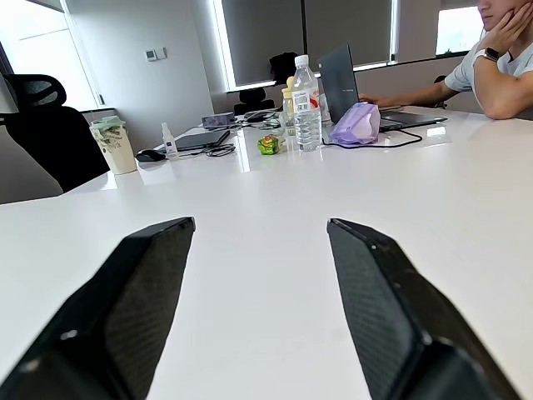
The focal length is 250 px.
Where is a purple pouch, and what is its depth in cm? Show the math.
Location: (357, 125)
Edge pixels: (336, 124), (379, 124)
Span in pixels = 379 - 336 = 43 px
Real span ≈ 10.8 cm
Depth = focal length × real span / span in pixels = 250 × 10.8 / 43 = 62.8 cm
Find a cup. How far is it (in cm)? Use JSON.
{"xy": [113, 143], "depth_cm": 69.3}
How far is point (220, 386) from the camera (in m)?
0.165
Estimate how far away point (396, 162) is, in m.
0.511
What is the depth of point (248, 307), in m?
0.223
